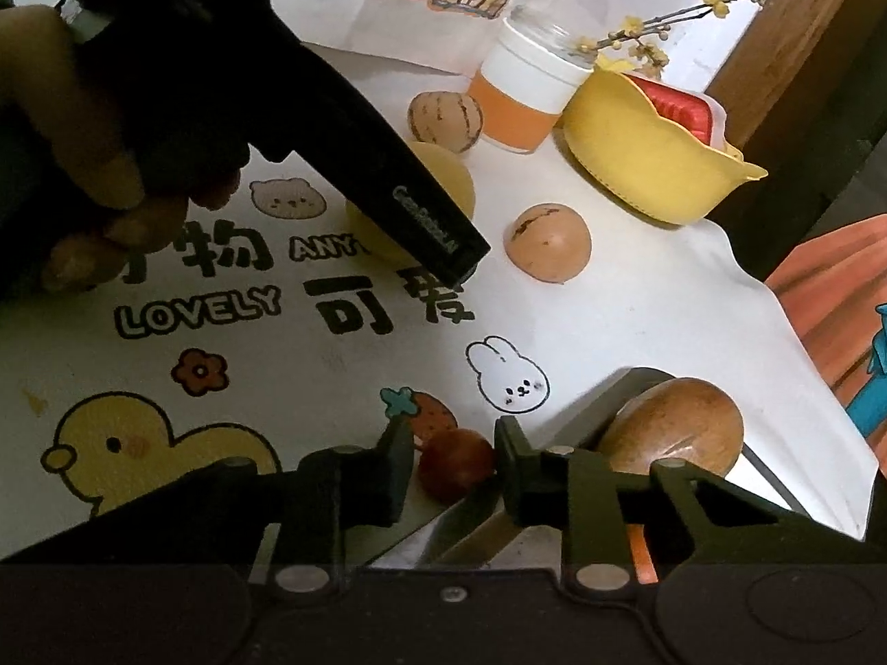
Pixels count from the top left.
Question: Poking the brown fruit at pixel [686, 417] so it drifts toward the small red tomato at pixel [456, 458]: left or right side, as the camera sees it?
A) left
B) right
Answer: B

Question: If you cut the photo vertically between the small red tomato at pixel [456, 458] and the brown fruit at pixel [686, 417], would the brown fruit at pixel [686, 417] be on the right-hand piece?
A) no
B) yes
Answer: B

